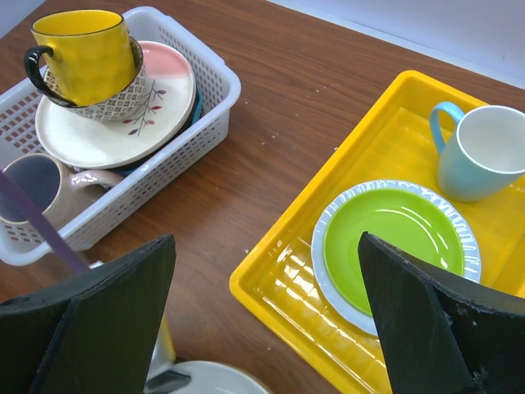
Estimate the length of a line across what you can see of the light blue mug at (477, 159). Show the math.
Physical size: about 10.6 cm
Edges: (477, 107), (477, 199)
Size in the image = 199 - 107 = 92 px
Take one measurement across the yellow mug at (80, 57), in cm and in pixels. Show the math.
Physical size: about 9.9 cm
Edges: (26, 68), (130, 47)
Size in the image = sqrt((130 - 26)^2 + (68 - 47)^2) = 106 px
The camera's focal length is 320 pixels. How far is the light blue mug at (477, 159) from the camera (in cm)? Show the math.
Depth = focal length * physical size / size in the image = 320 * 10.6 / 92 = 36.9 cm
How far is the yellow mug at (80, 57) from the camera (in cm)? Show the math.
Depth = focal length * physical size / size in the image = 320 * 9.9 / 106 = 29.9 cm
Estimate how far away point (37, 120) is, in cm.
40.5
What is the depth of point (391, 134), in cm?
46.0
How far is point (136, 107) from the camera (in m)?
0.382
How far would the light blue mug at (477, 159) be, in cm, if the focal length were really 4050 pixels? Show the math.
Depth = focal length * physical size / size in the image = 4050 * 10.6 / 92 = 466.6 cm
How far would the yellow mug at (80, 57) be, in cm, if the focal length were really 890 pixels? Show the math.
Depth = focal length * physical size / size in the image = 890 * 9.9 / 106 = 83.1 cm
